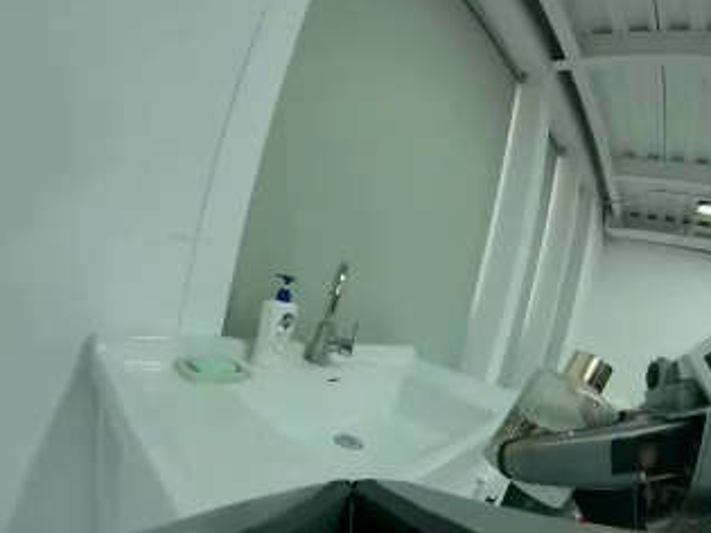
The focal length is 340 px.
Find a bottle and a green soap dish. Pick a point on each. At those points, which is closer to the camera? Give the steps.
Bottle: at (278, 312), depth ≈ 71.6 cm
Green soap dish: at (197, 369), depth ≈ 59.5 cm
Comparison: 59.5 < 71.6
Closer to the camera: green soap dish
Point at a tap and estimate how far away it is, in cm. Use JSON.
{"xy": [319, 353], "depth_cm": 86.5}
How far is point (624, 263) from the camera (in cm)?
377.1
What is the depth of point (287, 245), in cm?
96.7
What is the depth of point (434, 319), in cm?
167.5
